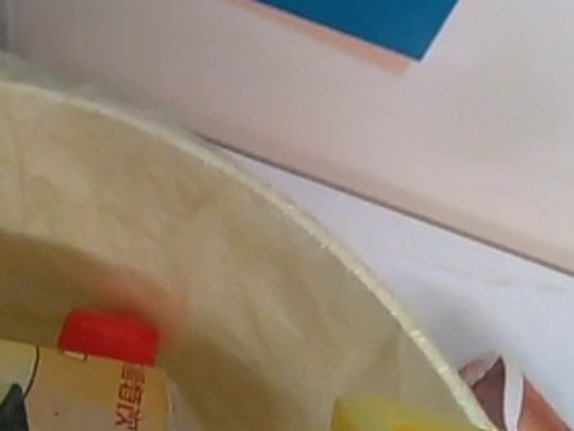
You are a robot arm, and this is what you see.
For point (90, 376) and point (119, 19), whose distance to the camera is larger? point (119, 19)
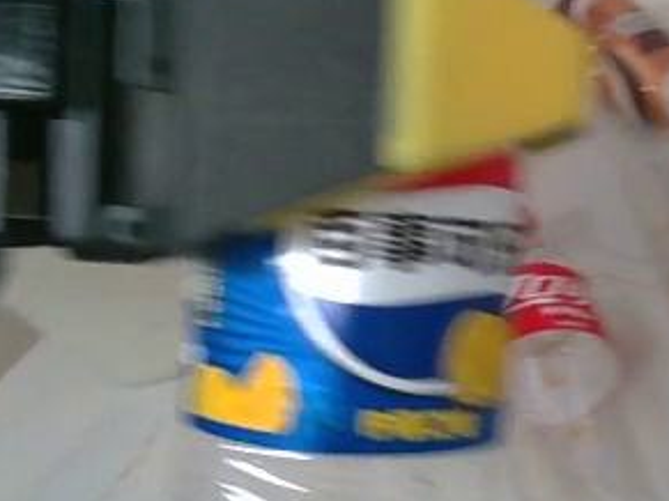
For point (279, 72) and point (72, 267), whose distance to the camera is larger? point (72, 267)
